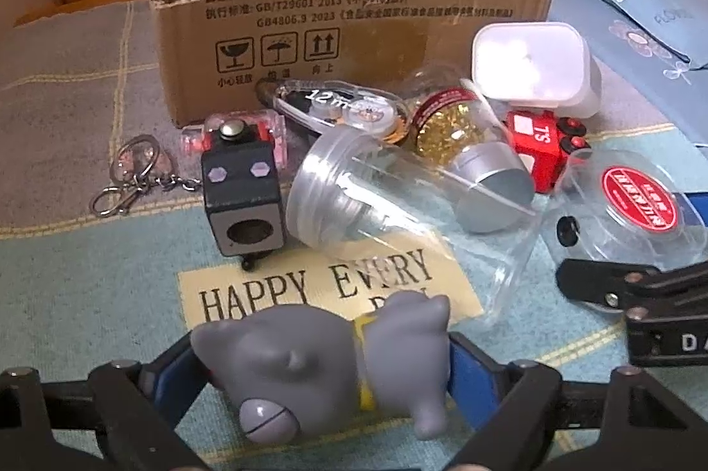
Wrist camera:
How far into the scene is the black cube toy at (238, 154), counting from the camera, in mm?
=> 174 millimetres
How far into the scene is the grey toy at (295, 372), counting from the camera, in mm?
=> 116 millimetres
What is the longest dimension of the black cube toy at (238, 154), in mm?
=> 61 millimetres
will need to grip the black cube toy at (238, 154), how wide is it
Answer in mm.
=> 27 millimetres
